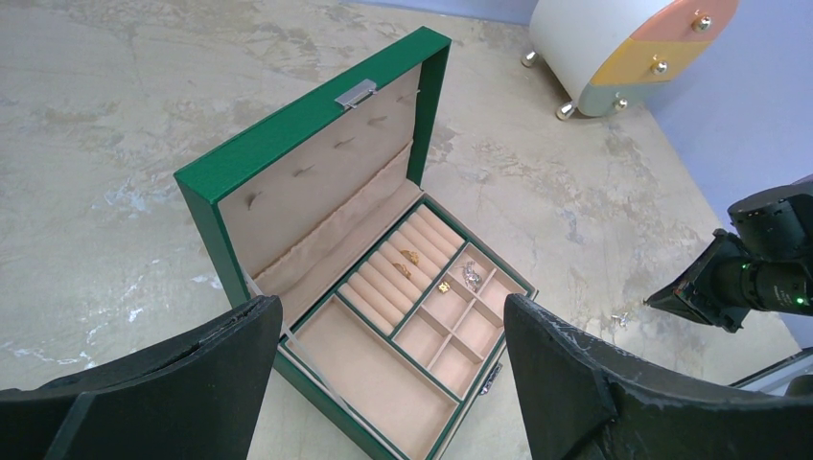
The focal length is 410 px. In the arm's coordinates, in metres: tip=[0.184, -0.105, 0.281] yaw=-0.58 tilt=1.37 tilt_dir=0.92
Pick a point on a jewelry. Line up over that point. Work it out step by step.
Jewelry: pixel (410, 254)
Where the gripper would land: (305, 405)
Gap right in the picture ≈ 0.080 m
Gap up in the picture ≈ 0.137 m
Picture right, in the arm's axes = (cos(yaw), sin(yaw)) = (cos(-0.58), sin(-0.58)) = (0.836, -0.548)
Picture up, in the arm's axes = (-sin(yaw), cos(yaw)) = (0.548, 0.836)
Move = gap right * picture right + gap up * picture up = 0.080 * (0.836, -0.548) + 0.137 * (0.548, 0.836) = (0.142, 0.071) m
New position = tip + move = (0.184, -0.105) + (0.142, 0.071) = (0.326, -0.034) m
Distance to move = sqrt(0.142^2 + 0.071^2) = 0.159 m
Lined up to begin with (within 0.02 m)? 0.159 >= 0.02, so no
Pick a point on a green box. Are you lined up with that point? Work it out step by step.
Green box: pixel (320, 220)
Where the gripper would land: (305, 405)
Gap right in the picture ≈ -0.015 m (as if seen from straight overhead; perspective puts the point's pixel right of the landing spot)
Gap up in the picture ≈ 0.127 m
Picture right, in the arm's axes = (cos(yaw), sin(yaw)) = (cos(-0.58), sin(-0.58)) = (0.836, -0.548)
Picture up, in the arm's axes = (-sin(yaw), cos(yaw)) = (0.548, 0.836)
Move = gap right * picture right + gap up * picture up = -0.015 * (0.836, -0.548) + 0.127 * (0.548, 0.836) = (0.057, 0.114) m
New position = tip + move = (0.184, -0.105) + (0.057, 0.114) = (0.241, 0.009) m
Distance to move = sqrt(0.057^2 + 0.114^2) = 0.127 m
Lined up (within 0.02 m)? 0.127 >= 0.02, so no
